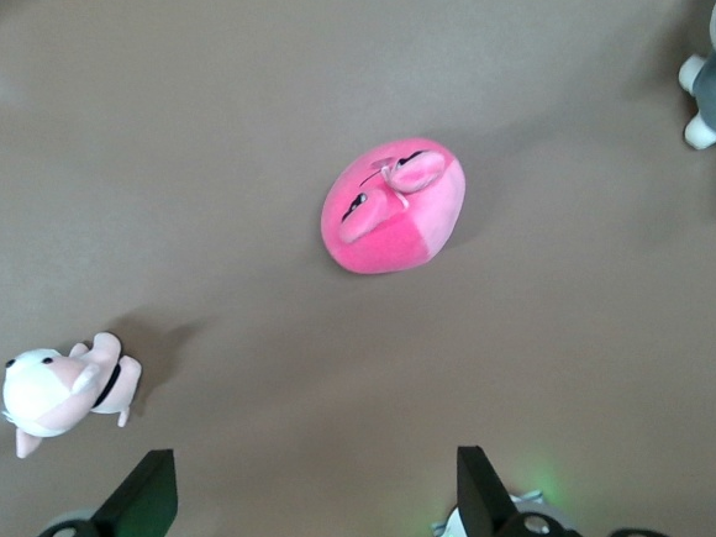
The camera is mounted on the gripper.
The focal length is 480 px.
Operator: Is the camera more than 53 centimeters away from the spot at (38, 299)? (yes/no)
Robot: Yes
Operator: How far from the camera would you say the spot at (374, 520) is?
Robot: 77.8 centimeters
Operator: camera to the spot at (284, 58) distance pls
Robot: 63.2 centimeters
